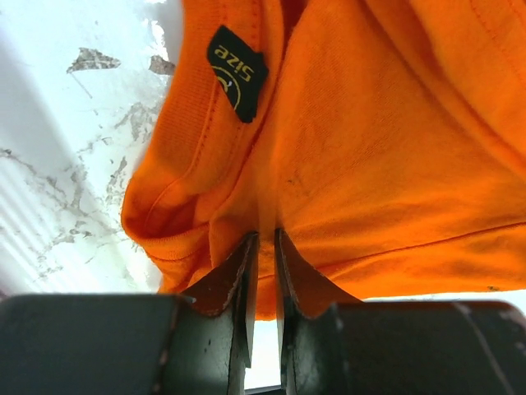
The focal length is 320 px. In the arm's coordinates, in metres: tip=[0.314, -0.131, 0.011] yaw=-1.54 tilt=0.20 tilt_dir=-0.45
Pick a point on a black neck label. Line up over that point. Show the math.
Black neck label: at (240, 69)
Going straight down, the gripper lands at: (264, 239)
Error right in the image ≈ -0.006 m
Error up in the image ≈ 0.079 m
Image right, in the arm's axes = (cos(yaw), sin(yaw)) = (cos(-1.54), sin(-1.54)) = (0.031, -1.000)
Image up, in the arm's axes = (-sin(yaw), cos(yaw)) = (1.000, 0.031)
Move = error right · image right + error up · image up = -0.006 · (0.031, -1.000) + 0.079 · (1.000, 0.031) = (0.079, 0.008) m
New position = tip + move = (0.314, -0.131) + (0.079, 0.008) = (0.393, -0.123) m
Distance to move = √(0.079² + 0.008²) = 0.079 m
Already lined up (within 0.02 m)? 0.079 ≥ 0.02, so no
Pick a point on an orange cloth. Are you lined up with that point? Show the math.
Orange cloth: at (382, 148)
Going straight down, the gripper lands at: (264, 239)
Error right in the image ≈ 0.044 m
Error up in the image ≈ 0.049 m
Image right, in the arm's axes = (cos(yaw), sin(yaw)) = (cos(-1.54), sin(-1.54)) = (0.031, -1.000)
Image up, in the arm's axes = (-sin(yaw), cos(yaw)) = (1.000, 0.031)
Move = error right · image right + error up · image up = 0.044 · (0.031, -1.000) + 0.049 · (1.000, 0.031) = (0.050, -0.042) m
New position = tip + move = (0.314, -0.131) + (0.050, -0.042) = (0.364, -0.173) m
Distance to move = √(0.050² + (-0.042)²) = 0.065 m
Lined up (within 0.02 m)? 0.065 ≥ 0.02, so no
